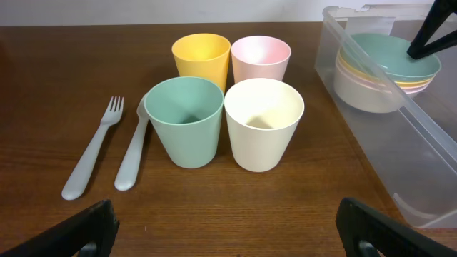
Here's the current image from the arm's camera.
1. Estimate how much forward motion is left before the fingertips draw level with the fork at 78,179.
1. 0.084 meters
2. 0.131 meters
2. 0.131 meters
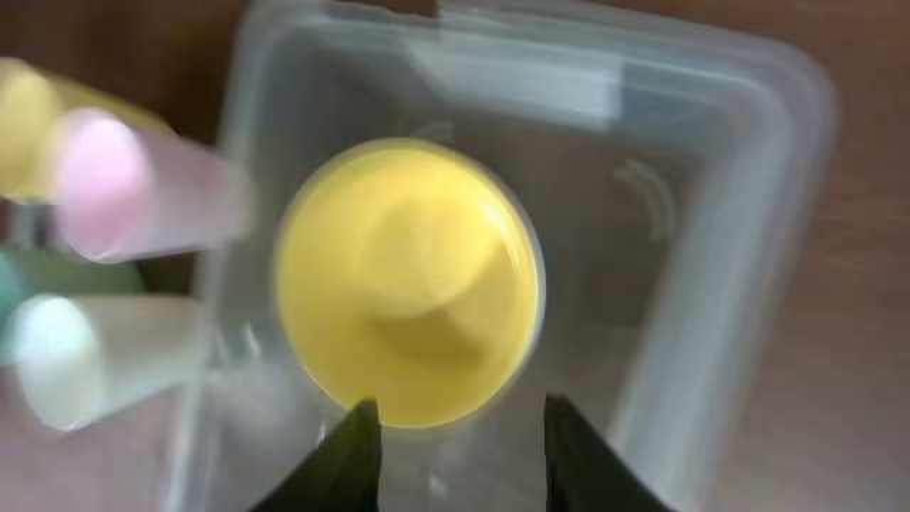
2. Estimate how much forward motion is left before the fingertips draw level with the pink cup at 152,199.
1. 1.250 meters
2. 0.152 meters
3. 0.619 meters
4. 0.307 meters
2. 0.152 meters
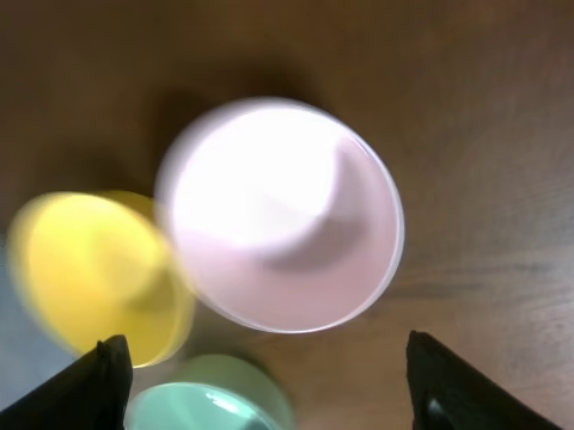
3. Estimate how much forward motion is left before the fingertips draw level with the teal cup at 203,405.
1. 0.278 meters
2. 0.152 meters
2. 0.152 meters
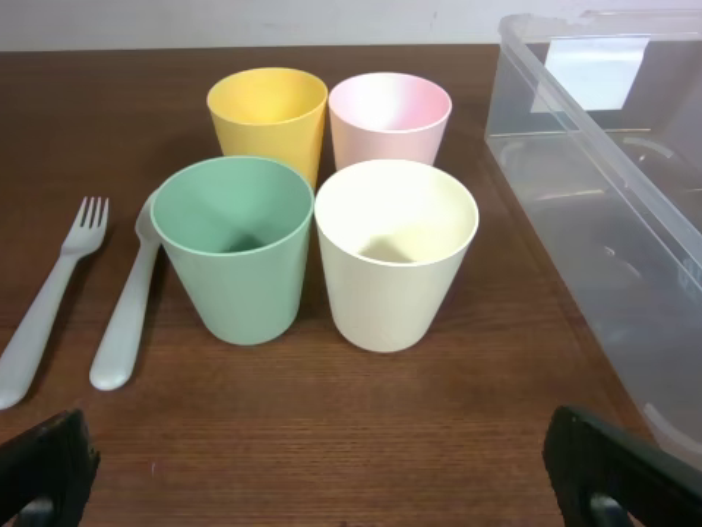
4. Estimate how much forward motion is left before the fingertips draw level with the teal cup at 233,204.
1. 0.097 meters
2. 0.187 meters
2. 0.187 meters
